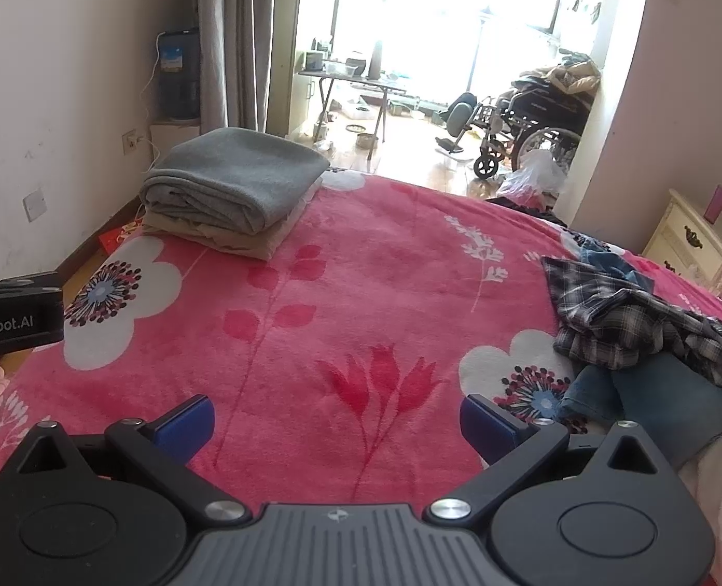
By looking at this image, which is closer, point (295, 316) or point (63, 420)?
point (63, 420)

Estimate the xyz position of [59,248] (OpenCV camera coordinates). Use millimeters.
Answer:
(-1104, -179, 1110)

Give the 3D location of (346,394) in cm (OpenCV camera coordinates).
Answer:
(-1.5, 10.8, 40.5)

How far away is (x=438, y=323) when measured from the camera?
1.666 ft

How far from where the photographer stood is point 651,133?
4.185 feet

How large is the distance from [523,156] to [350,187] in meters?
1.592

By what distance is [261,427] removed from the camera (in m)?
0.361

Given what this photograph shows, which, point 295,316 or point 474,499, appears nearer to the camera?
point 474,499

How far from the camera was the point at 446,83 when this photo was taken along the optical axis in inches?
112.60

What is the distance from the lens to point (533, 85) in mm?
1769

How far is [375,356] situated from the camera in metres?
0.451

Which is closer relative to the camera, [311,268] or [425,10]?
[311,268]

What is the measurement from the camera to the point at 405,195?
0.770 meters

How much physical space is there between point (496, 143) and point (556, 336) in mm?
2064

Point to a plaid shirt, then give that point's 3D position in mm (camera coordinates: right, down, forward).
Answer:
(637, 322), at (375, 34, 427)

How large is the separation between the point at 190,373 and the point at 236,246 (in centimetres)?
21.7

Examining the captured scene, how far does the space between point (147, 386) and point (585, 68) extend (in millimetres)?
2221

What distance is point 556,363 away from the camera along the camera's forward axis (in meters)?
0.488
